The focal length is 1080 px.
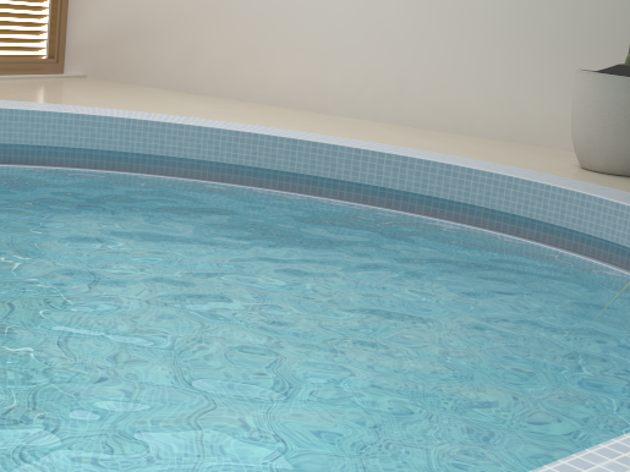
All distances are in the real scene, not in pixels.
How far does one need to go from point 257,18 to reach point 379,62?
111 cm

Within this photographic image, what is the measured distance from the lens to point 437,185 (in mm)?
6083

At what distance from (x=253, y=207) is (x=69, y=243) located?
57.9 inches

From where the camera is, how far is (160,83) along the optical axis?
30.5ft

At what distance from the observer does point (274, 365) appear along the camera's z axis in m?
3.37

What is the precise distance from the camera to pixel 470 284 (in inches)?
185

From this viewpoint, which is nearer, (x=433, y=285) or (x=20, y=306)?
(x=20, y=306)

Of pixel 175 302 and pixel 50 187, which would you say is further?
pixel 50 187

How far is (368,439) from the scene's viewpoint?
2.86 m

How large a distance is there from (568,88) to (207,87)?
3004 mm

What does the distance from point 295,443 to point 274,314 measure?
45.4 inches

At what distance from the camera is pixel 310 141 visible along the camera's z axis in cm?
633

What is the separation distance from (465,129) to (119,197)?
11.6ft

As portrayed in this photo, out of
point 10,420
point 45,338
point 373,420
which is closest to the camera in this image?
point 10,420

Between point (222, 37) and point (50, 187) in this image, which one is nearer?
point (50, 187)

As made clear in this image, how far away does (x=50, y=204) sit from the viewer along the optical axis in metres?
5.35

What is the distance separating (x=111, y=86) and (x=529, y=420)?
657 centimetres

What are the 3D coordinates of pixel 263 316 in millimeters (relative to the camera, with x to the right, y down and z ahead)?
(-182, 285, 3876)

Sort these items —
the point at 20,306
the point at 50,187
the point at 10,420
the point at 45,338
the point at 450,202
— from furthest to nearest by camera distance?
1. the point at 450,202
2. the point at 50,187
3. the point at 20,306
4. the point at 45,338
5. the point at 10,420

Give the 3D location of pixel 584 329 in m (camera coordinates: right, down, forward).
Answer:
(1.04, 0.36, 4.17)

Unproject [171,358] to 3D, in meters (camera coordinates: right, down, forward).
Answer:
(-0.43, 0.37, 3.32)

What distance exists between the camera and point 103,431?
2.73 metres

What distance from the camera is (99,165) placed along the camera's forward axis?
651 cm
